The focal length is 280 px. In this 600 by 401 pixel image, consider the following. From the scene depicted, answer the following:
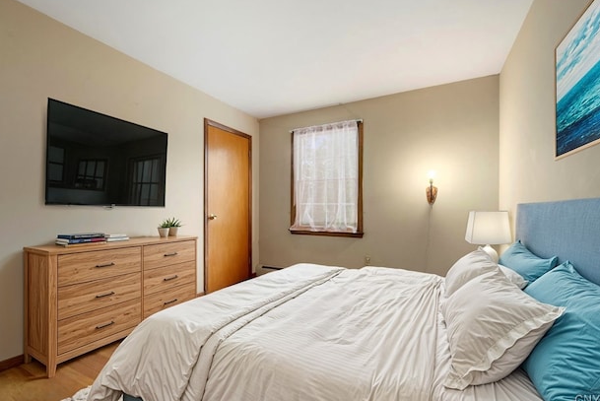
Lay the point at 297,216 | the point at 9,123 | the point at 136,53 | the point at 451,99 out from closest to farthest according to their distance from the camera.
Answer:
the point at 9,123 → the point at 136,53 → the point at 451,99 → the point at 297,216

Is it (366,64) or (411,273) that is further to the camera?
(366,64)

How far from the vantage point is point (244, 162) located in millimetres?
4395

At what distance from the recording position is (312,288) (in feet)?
6.33

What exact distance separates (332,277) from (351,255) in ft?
5.59

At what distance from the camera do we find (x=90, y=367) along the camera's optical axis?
2.02 metres

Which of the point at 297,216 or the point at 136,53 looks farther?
the point at 297,216

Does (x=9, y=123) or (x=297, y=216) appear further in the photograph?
(x=297, y=216)

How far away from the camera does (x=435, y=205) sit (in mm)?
3415

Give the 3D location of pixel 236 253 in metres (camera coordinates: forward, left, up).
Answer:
(4.19, 0.96, -0.81)

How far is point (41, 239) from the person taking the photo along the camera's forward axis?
7.13 ft

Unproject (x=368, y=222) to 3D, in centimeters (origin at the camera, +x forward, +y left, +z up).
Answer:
(378, -95, -30)

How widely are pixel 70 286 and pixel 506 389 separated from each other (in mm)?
2582

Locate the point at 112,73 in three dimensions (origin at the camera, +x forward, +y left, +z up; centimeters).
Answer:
(268, 182, 124)

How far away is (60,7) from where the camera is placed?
214 cm

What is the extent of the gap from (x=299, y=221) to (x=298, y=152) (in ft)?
3.51

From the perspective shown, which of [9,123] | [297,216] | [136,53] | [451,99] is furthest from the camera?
[297,216]

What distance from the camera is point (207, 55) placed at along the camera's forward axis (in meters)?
2.80

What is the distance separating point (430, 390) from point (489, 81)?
11.5ft

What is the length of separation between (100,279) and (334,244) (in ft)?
9.14

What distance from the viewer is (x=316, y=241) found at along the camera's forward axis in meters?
4.15

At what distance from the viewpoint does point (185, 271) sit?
2.92 metres

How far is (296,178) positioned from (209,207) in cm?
136
